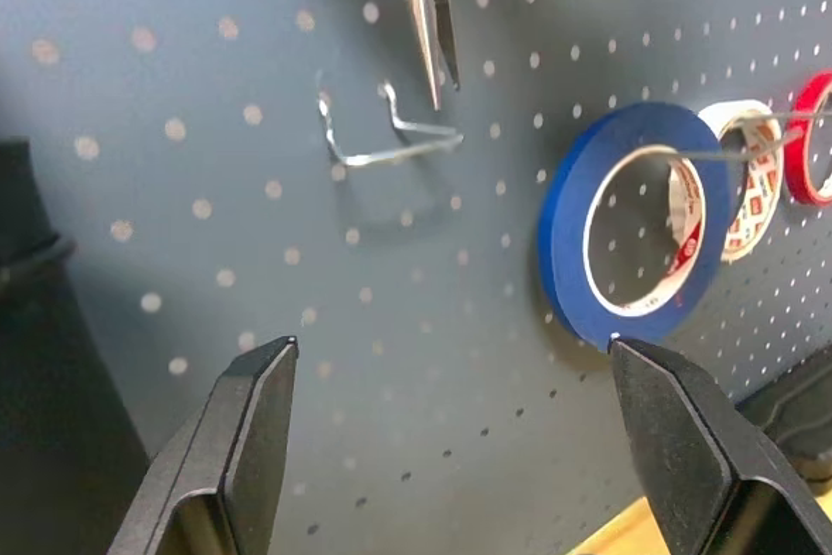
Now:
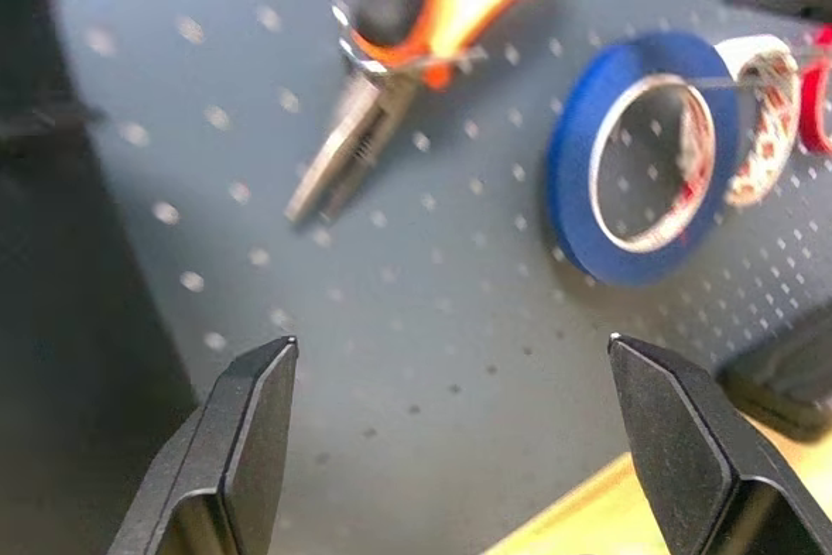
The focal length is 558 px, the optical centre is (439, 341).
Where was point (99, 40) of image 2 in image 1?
[86, 145]
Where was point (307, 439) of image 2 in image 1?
[296, 514]
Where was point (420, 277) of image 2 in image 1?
[409, 348]
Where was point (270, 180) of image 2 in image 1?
[256, 265]
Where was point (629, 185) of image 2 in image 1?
[620, 249]
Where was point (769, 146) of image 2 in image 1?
[757, 201]
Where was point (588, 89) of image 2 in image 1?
[573, 160]
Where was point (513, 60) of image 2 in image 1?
[496, 136]
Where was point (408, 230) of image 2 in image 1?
[396, 304]
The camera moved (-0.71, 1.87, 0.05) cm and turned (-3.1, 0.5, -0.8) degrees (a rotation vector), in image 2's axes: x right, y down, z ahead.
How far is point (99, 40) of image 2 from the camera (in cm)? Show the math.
In image 1: (86, 145)
Lens distortion: small
With the camera's turn undone = (86, 145) rotated by (3.1, -0.5, 0.8) degrees = (75, 104)
Parallax in y = 104 − 40 = 64 px
Pixels from centre = 104 − 341 = -237 px
Depth = (focal length × move down − pixels from centre × move ahead) ÷ parallax = (558 × 1.87 − (-237) × 0.05) ÷ 64 = (1043.46 − (-11.85)) ÷ 64 = 1055.31 ÷ 64 = 16.5 cm
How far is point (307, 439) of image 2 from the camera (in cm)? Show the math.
In image 1: (296, 514)
Lens distortion: small
With the camera's turn undone = (296, 514) rotated by (3.1, -0.5, 0.8) degrees = (291, 480)
Parallax in y = 480 − 439 = 41 px
Pixels from centre = 480 − 341 = 139 px
Depth = (focal length × move down − pixels from centre × move ahead) ÷ parallax = (558 × 1.87 − 139 × 0.05) ÷ 41 = (1043.46 − 6.95) ÷ 41 = 1036.51 ÷ 41 = 25.3 cm
